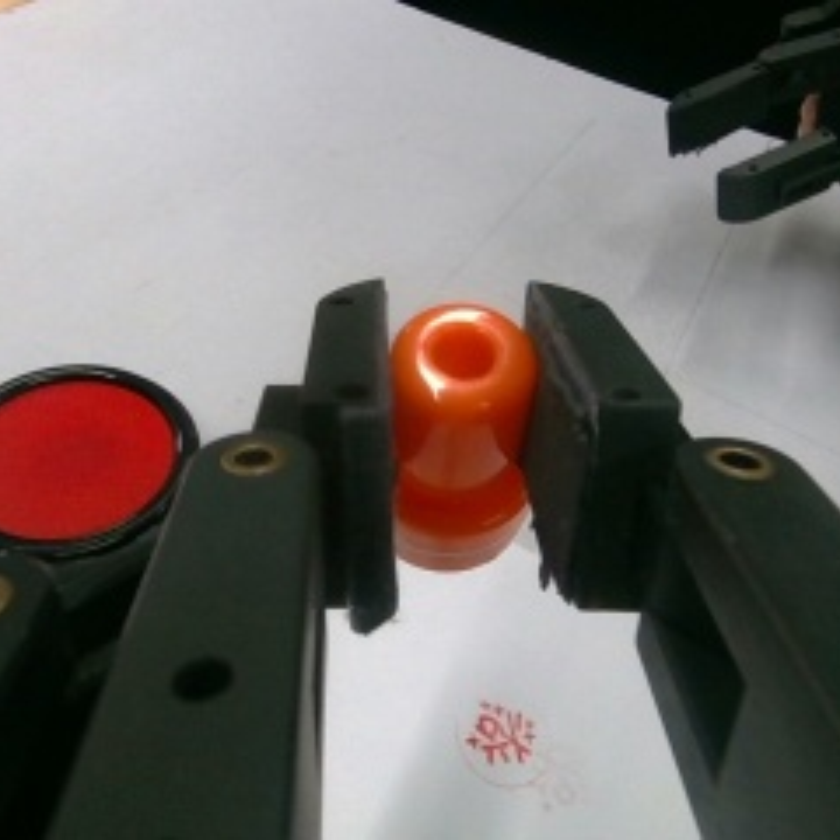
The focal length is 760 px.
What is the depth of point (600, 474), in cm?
8.3
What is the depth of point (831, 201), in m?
0.40
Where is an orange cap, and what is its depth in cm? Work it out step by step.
Pixel: (460, 351)
Edges: (463, 306), (463, 568)
Span in the image = 568 − 306 = 262 px
Actual span ≈ 3.8 cm
Distance = focal length × actual span / span in the image = 760 × 3.8 / 262 = 11.0 cm
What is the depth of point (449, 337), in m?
0.10
